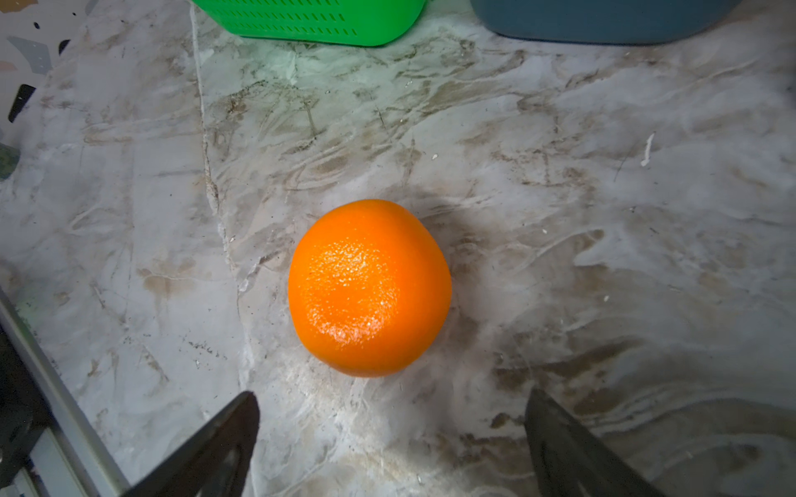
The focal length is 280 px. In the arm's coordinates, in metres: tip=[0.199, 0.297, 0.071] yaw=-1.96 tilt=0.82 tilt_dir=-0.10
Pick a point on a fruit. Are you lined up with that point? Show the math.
Fruit: at (369, 282)
Where the gripper would land if it went straight down: (424, 385)
Error right in the picture ~ -0.012 m
Error up in the picture ~ 0.040 m
Picture right, in the arm's axes = (cos(yaw), sin(yaw)) = (cos(-1.96), sin(-1.96)) = (-0.379, -0.925)
Picture up, in the arm's axes = (-sin(yaw), cos(yaw)) = (0.925, -0.379)
Move = error right * picture right + error up * picture up = -0.012 * (-0.379, -0.925) + 0.040 * (0.925, -0.379) = (0.042, -0.004) m
New position = tip + move = (0.199, 0.297) + (0.042, -0.004) = (0.241, 0.293) m
Length of the move = sqrt(0.042**2 + (-0.004)**2) = 0.042 m
Lined up (within 0.02 m)? 0.042 >= 0.02, so no
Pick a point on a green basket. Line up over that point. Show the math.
Green basket: at (366, 23)
Where the gripper would land if it went straight down: (424, 385)
Error right in the picture ~ -0.028 m
Error up in the picture ~ 0.207 m
Picture right, in the arm's axes = (cos(yaw), sin(yaw)) = (cos(-1.96), sin(-1.96)) = (-0.379, -0.925)
Picture up, in the arm's axes = (-sin(yaw), cos(yaw)) = (0.925, -0.379)
Move = error right * picture right + error up * picture up = -0.028 * (-0.379, -0.925) + 0.207 * (0.925, -0.379) = (0.202, -0.053) m
New position = tip + move = (0.199, 0.297) + (0.202, -0.053) = (0.401, 0.244) m
Length of the move = sqrt(0.202**2 + (-0.053)**2) = 0.209 m
Already lined up (within 0.02 m)? 0.209 >= 0.02, so no
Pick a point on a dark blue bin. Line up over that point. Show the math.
Dark blue bin: at (581, 21)
Where the gripper would land if it went straight down: (424, 385)
Error right in the picture ~ 0.097 m
Error up in the picture ~ 0.178 m
Picture right, in the arm's axes = (cos(yaw), sin(yaw)) = (cos(-1.96), sin(-1.96)) = (-0.379, -0.925)
Picture up, in the arm's axes = (-sin(yaw), cos(yaw)) = (0.925, -0.379)
Move = error right * picture right + error up * picture up = 0.097 * (-0.379, -0.925) + 0.178 * (0.925, -0.379) = (0.128, -0.157) m
New position = tip + move = (0.199, 0.297) + (0.128, -0.157) = (0.327, 0.140) m
Length of the move = sqrt(0.128**2 + (-0.157)**2) = 0.203 m
Already lined up (within 0.02 m)? 0.203 >= 0.02, so no
